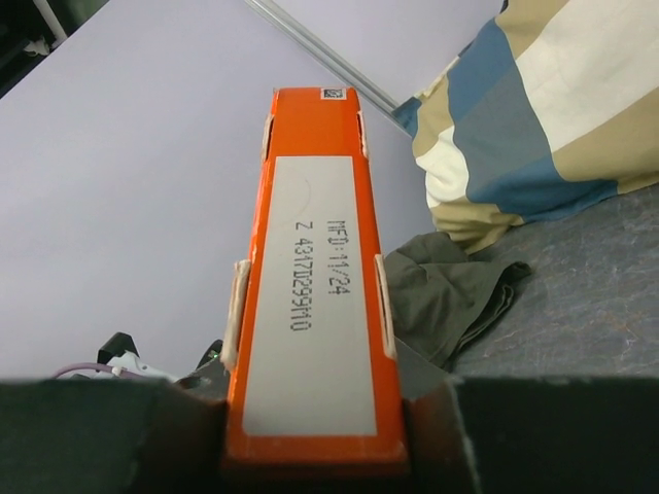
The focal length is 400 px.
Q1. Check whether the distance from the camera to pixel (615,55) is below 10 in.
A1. no

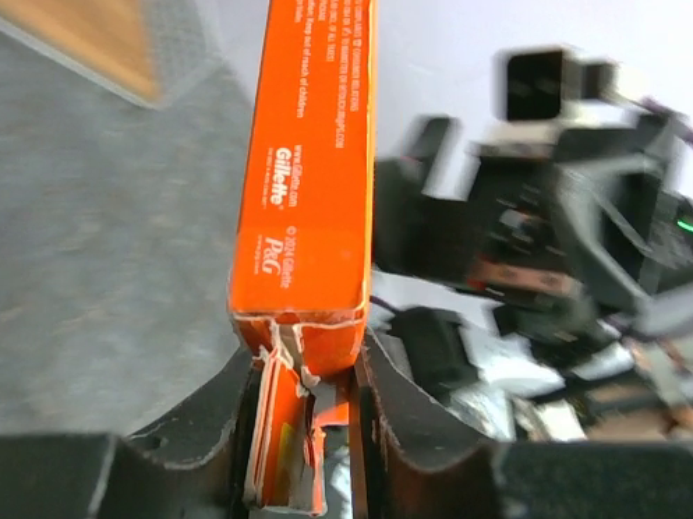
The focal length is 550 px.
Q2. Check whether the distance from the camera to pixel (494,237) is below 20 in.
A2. yes

